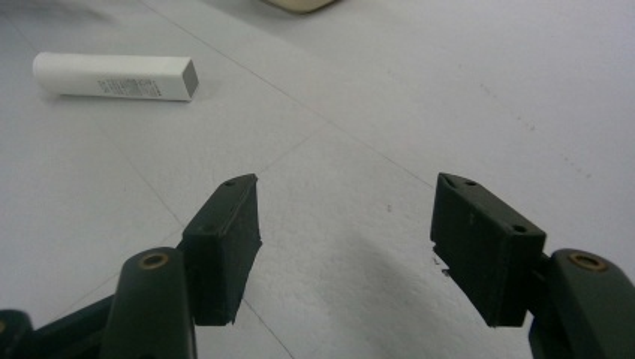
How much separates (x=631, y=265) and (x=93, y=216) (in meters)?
0.23

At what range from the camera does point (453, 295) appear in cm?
12.1

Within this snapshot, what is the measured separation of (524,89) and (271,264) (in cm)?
18.0

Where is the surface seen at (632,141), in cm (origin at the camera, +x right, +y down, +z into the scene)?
(16.3, -1.9, 16.7)

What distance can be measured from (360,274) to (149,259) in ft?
0.27

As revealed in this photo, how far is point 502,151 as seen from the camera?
164mm

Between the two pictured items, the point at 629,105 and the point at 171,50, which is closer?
the point at 629,105

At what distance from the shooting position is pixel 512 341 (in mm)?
111

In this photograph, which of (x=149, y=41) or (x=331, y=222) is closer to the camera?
(x=331, y=222)

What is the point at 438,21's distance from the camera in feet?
0.81

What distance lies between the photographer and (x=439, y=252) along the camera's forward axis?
3.82 inches

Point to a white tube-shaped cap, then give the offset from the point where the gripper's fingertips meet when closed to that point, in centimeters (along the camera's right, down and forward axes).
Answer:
(113, 75), offset (-12.4, -6.5, 7.0)

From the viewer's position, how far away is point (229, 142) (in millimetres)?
173

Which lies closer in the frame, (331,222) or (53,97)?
(331,222)

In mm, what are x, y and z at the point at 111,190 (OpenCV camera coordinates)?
(-98, 6, 155)

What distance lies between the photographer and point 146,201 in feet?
0.49

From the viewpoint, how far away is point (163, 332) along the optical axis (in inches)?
1.92

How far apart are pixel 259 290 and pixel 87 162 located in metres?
0.12
